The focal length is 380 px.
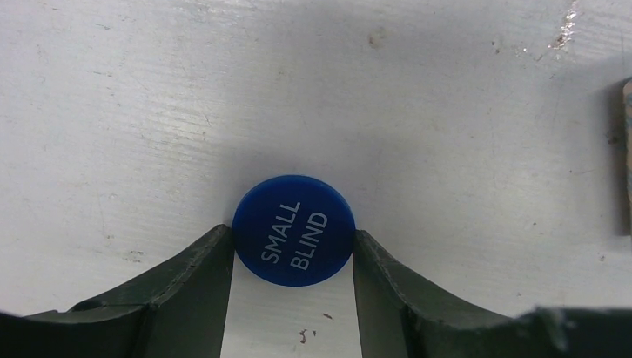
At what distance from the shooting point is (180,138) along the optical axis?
0.136m

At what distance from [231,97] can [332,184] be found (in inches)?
1.92

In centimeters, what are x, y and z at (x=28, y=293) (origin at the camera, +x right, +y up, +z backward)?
(-12.8, -5.1, -16.0)

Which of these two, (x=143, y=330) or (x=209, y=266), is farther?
(x=209, y=266)

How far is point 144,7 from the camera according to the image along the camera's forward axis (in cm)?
12.0

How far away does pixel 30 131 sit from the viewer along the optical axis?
0.438ft

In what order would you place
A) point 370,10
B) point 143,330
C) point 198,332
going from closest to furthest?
point 143,330, point 198,332, point 370,10

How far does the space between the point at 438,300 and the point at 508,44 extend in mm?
94

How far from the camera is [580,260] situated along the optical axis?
0.161 m

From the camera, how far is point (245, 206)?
0.467 feet

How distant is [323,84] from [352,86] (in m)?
0.010

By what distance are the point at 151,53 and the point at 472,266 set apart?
0.149 meters

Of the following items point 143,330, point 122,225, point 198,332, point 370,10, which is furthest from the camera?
point 122,225

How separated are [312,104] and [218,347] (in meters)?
0.087

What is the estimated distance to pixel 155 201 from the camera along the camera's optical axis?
0.476 ft

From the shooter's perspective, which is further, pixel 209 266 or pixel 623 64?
pixel 623 64

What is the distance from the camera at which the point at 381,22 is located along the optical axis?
124 mm

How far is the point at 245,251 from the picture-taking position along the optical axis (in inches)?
5.81

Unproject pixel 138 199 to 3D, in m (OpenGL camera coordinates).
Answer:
(-0.069, -0.008, -0.145)

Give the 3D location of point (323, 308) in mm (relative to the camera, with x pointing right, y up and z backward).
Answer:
(3, -58, -167)

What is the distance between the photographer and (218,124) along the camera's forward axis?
135mm

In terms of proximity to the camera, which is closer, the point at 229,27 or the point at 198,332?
the point at 198,332

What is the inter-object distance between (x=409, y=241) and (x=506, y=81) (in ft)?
0.227
